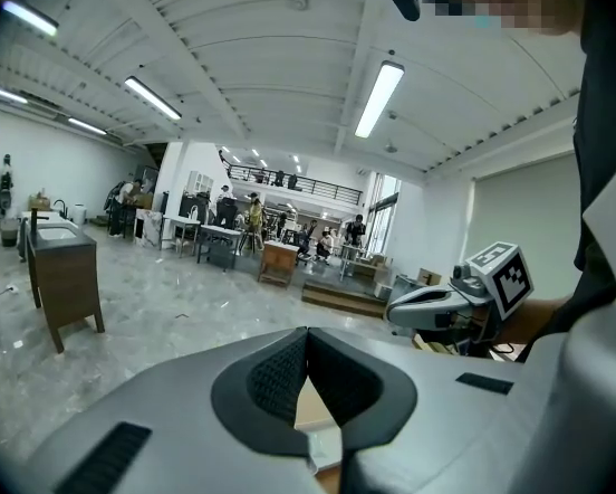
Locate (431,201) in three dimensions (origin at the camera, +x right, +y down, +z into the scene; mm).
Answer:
(2403, -882, 2811)

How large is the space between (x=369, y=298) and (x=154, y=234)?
4.968 meters

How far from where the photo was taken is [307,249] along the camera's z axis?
4.194 meters

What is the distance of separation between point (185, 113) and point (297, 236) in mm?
3718

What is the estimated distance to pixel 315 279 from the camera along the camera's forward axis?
3.473 meters

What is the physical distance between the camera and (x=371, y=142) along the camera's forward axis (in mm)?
2683

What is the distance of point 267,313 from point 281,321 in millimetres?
228

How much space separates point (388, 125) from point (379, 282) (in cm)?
340.7

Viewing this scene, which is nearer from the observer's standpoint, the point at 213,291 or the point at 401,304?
the point at 401,304

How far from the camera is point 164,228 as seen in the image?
3.194 meters

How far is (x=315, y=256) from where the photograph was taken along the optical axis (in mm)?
4704

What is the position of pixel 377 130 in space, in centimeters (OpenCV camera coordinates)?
(112.5, -187.8, 228.6)

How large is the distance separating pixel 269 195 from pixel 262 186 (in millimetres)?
335

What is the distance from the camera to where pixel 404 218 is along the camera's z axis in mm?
3675

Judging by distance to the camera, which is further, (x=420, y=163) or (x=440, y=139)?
(x=420, y=163)

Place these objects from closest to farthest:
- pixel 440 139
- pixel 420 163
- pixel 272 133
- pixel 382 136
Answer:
pixel 440 139, pixel 382 136, pixel 420 163, pixel 272 133

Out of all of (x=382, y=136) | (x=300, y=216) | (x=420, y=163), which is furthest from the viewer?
(x=300, y=216)

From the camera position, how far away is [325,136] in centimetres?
286.7

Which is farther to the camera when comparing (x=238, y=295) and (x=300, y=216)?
(x=300, y=216)

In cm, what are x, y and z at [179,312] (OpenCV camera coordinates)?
(-141.3, 72.0, 151.1)

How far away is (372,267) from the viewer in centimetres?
407.6

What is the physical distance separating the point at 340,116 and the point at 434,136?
1.466 metres

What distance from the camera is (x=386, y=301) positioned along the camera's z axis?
9.960 feet
